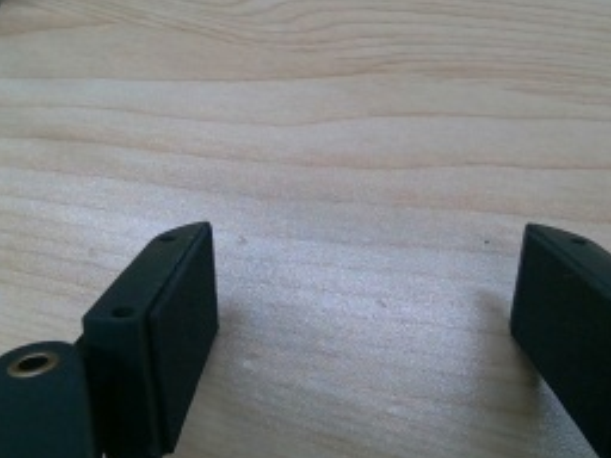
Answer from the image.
checking depth order, pixel [476, 330] or pixel [175, 270] nearer the camera?
Pixel [175, 270].
Which is farther from the spot the photo was taken from, pixel [125, 220] or pixel [206, 242]?
Pixel [125, 220].
Is pixel [17, 409] nearer to the point the photo was taken from than pixel [554, 287]? Reply YES or NO.
YES.
